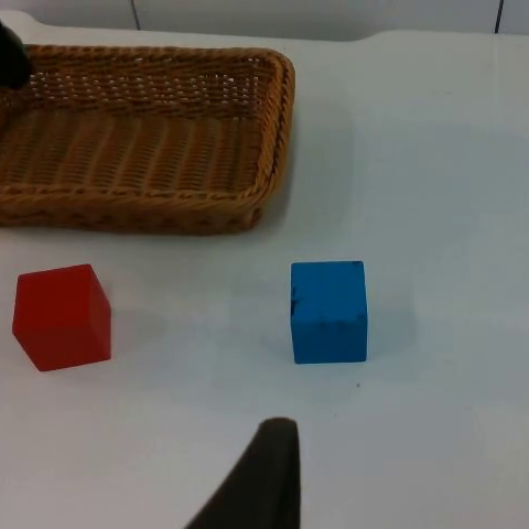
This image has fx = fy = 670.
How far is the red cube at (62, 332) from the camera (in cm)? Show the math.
Physical size ~ 6.6 cm
Edge pixels: (53, 270), (68, 366)
Size in pixels = sqrt((68 - 53)**2 + (366 - 270)**2) = 97 px
Depth = focal length * physical size / size in pixels = 670 * 6.6 / 97 = 45.6 cm
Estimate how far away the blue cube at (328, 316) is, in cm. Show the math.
Physical size ~ 6.7 cm
Edge pixels: (328, 262), (328, 362)
Size in pixels = 362 - 262 = 100 px
Depth = focal length * physical size / size in pixels = 670 * 6.7 / 100 = 44.9 cm
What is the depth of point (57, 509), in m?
0.398
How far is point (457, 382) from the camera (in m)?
0.447
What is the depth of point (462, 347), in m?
0.464
